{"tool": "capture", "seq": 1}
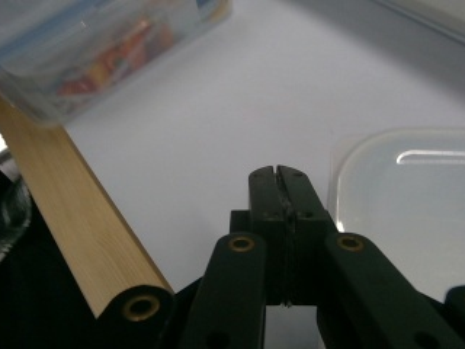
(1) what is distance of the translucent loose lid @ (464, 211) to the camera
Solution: 160 mm
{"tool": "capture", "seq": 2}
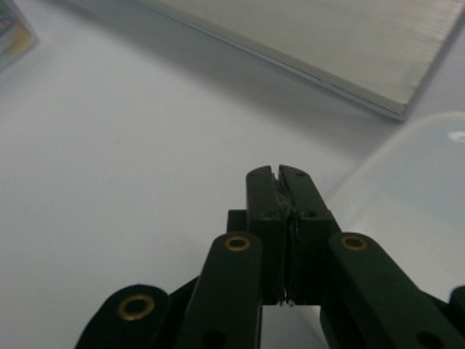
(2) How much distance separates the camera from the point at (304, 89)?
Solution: 230 mm
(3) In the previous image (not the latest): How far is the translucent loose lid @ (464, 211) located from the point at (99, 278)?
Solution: 206 mm
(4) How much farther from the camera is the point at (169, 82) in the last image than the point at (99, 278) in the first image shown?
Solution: 61 mm
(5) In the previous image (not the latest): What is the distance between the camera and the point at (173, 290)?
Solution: 168 mm
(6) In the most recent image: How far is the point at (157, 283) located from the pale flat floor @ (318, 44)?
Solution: 195 mm
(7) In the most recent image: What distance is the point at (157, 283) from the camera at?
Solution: 181 mm
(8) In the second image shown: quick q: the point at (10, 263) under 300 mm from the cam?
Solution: yes
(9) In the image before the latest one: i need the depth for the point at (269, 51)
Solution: 241 mm
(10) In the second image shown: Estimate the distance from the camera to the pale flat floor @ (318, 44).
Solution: 229 mm
